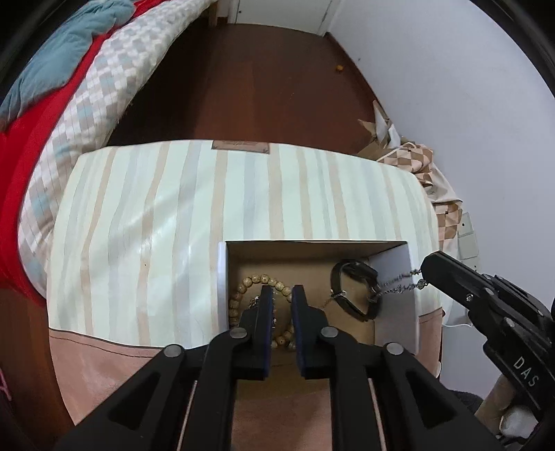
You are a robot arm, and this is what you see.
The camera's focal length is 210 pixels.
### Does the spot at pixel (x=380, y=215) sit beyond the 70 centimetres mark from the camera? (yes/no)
No.

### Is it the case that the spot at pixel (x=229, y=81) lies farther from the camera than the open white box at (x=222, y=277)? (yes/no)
Yes.

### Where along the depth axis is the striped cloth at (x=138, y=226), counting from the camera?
19.2 centimetres.

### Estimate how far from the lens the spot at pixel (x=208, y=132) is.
75.0 centimetres.

